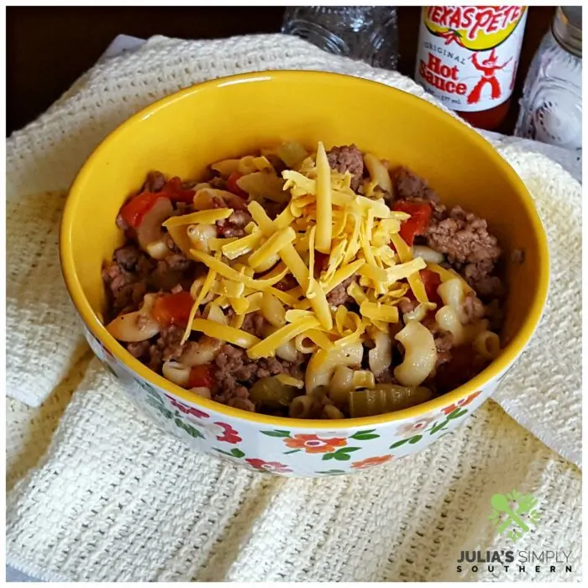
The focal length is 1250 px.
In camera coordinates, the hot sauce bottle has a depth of 51.9 cm.
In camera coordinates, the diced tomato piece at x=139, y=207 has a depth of 46.3 cm.
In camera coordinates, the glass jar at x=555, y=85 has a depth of 52.7 cm.
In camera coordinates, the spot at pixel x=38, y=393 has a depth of 46.3 cm.
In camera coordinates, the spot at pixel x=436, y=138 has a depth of 47.4 cm.
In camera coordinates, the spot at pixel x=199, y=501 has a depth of 44.6 cm.
